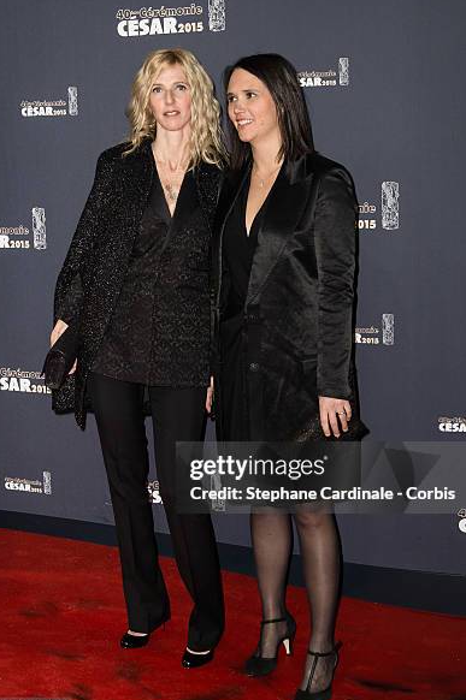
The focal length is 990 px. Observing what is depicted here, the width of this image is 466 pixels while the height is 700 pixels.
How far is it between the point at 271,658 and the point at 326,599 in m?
0.32

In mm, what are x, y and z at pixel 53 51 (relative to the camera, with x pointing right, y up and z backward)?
(-686, 1144, -3808)

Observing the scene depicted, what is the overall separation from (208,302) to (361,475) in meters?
1.06

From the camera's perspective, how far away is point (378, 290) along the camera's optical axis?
11.2ft

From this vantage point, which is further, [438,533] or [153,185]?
[438,533]

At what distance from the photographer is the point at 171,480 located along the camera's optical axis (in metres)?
2.89

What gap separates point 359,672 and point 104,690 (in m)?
0.73

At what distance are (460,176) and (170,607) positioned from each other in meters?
1.72

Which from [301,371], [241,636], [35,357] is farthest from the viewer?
[35,357]

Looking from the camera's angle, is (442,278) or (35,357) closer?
(442,278)

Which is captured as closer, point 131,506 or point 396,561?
point 131,506

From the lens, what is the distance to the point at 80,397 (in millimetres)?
2956

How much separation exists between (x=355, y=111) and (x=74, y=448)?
5.77ft

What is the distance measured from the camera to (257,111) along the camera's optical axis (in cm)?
260

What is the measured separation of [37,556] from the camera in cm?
388

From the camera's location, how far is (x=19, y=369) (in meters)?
4.09

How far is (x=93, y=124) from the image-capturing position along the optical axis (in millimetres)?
3780

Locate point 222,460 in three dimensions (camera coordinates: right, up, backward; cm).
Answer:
(-3, -31, -281)

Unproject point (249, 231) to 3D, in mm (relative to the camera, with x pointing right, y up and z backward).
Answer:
(45, 314, -2634)

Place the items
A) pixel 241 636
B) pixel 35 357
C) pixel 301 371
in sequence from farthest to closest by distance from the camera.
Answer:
1. pixel 35 357
2. pixel 241 636
3. pixel 301 371

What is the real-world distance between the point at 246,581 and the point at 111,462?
0.95 m

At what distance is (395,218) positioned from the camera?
3.35 meters

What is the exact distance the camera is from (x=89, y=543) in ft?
13.2
